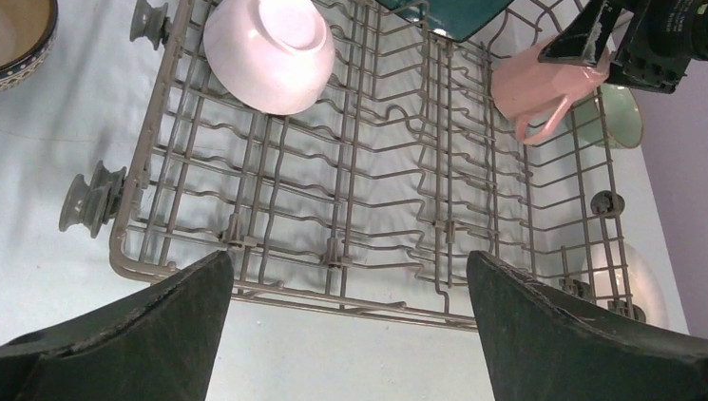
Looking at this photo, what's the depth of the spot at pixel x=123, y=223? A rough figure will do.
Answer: 20 centimetres
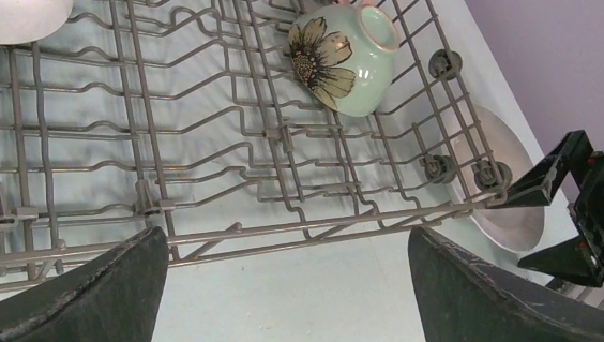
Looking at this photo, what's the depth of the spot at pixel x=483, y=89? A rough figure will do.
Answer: 67 centimetres
